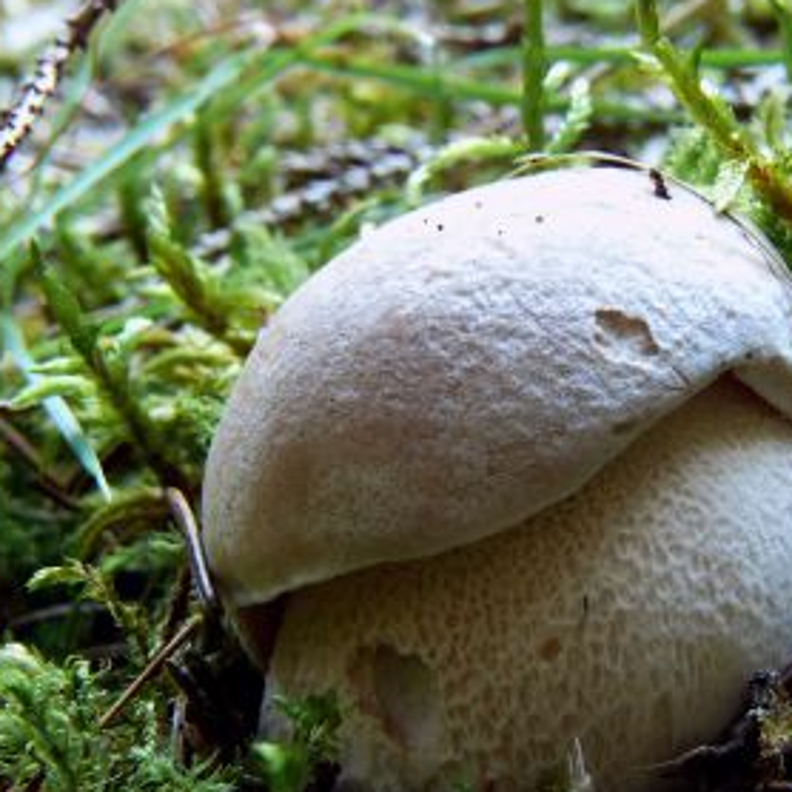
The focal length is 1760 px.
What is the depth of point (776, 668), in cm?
18.9
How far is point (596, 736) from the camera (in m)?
0.183
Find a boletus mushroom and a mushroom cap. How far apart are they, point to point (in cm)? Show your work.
Boletus mushroom: pixel (531, 494), depth ≈ 17.4 cm
Mushroom cap: pixel (488, 368), depth ≈ 17.4 cm
Gap across the image ≈ 1.3 cm
Depth gap = 17.4 − 17.4 = 0.0 cm
Straight-line distance = √(gap across the image² + depth gap²) = √(1.3² + 0.0²) = 1.3 cm
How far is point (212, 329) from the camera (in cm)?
25.2
